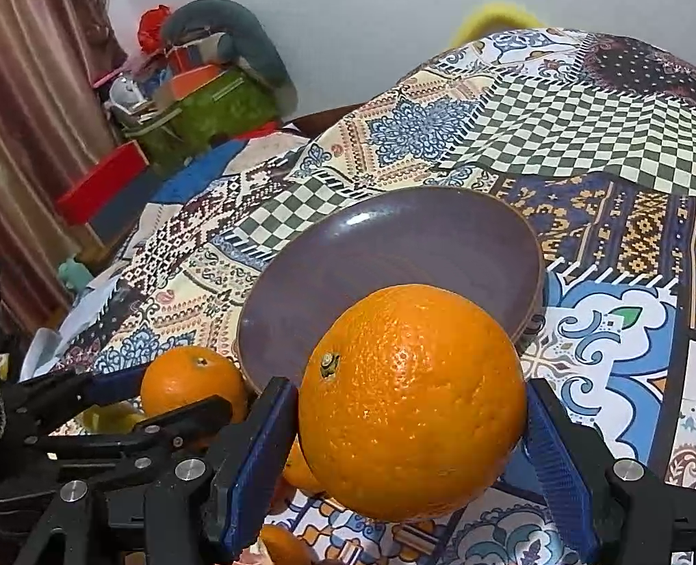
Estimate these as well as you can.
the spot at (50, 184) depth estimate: 1496 mm
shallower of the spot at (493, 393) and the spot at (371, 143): the spot at (493, 393)
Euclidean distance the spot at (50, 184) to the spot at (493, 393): 2004 mm
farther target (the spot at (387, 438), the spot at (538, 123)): the spot at (538, 123)
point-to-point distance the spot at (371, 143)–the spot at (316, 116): 636 mm
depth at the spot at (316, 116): 1010 mm
